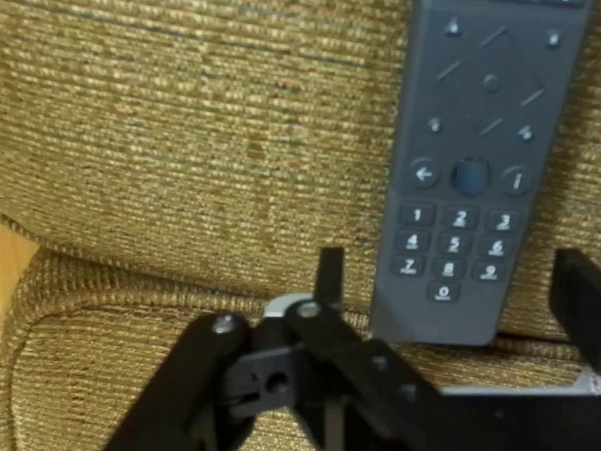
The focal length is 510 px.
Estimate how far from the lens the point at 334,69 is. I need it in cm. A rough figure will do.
about 15 cm
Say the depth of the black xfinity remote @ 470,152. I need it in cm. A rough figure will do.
about 14 cm
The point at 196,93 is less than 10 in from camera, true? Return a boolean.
true
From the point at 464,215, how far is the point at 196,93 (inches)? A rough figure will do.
about 3 in
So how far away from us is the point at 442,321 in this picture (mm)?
about 169 mm
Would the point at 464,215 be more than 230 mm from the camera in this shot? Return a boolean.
false
